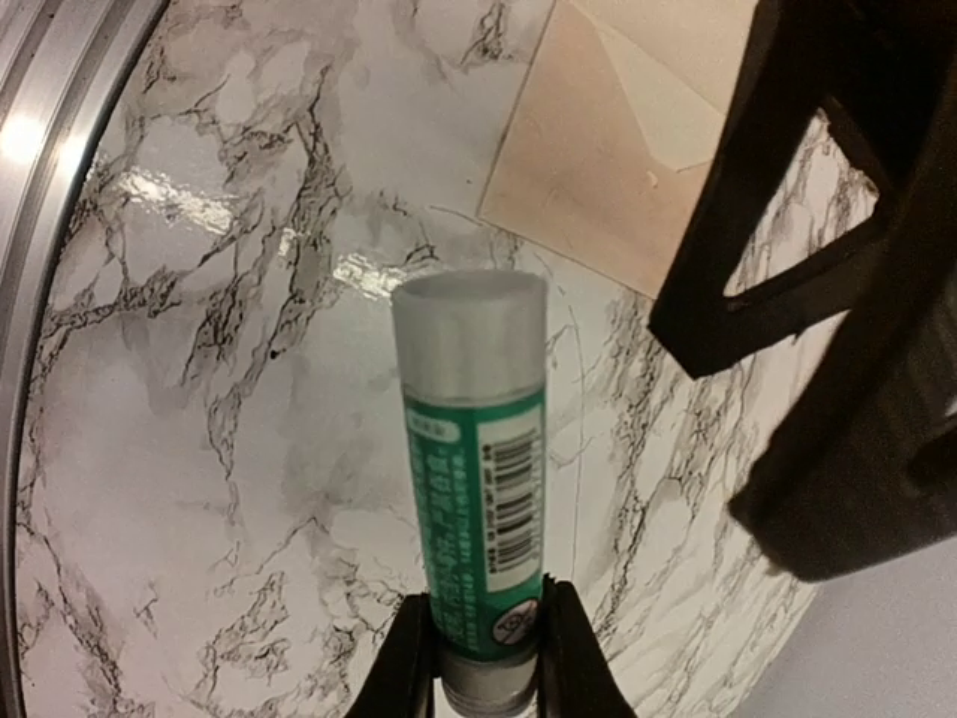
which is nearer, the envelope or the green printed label The green printed label.
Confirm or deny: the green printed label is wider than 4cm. No.
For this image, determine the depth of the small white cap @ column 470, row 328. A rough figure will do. 6cm.
